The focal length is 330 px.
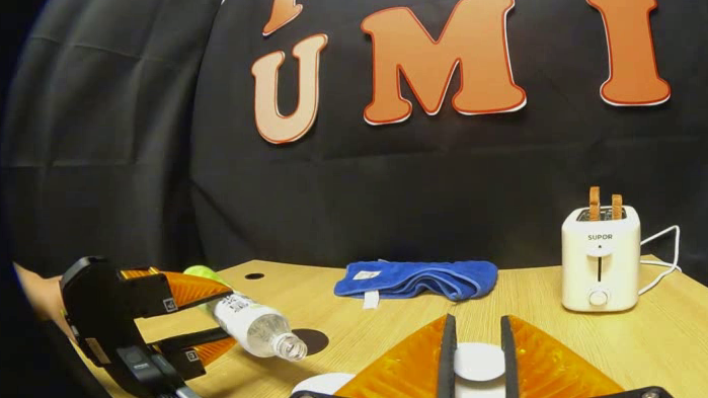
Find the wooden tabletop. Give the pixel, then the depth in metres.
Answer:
(694, 370), 0.143 metres

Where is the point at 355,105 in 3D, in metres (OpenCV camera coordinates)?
(-0.007, -0.246, 0.742)

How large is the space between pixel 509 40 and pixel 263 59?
75.2 cm

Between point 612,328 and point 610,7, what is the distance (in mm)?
662

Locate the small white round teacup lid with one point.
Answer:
[478, 362]

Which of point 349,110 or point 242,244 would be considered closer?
point 349,110

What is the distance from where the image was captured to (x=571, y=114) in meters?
0.476

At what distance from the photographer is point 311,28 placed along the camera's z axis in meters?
0.820

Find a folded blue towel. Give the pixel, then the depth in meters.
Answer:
(417,280), 0.606 meters

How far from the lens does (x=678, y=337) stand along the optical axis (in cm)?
20.5

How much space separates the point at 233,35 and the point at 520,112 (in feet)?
3.647

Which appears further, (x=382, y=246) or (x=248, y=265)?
(x=248, y=265)

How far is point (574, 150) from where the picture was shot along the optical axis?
0.490 m

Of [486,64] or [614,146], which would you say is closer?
[614,146]

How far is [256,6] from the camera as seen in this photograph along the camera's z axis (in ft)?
3.297

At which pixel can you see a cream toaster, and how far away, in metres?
(600, 258), 0.332 metres

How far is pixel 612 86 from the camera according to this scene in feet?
1.351

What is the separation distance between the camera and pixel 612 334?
28.5cm

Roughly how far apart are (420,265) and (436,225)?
0.108m

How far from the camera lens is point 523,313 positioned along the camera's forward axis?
1.428ft

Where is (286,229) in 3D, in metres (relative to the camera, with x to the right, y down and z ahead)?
(-0.200, 0.098, 0.916)
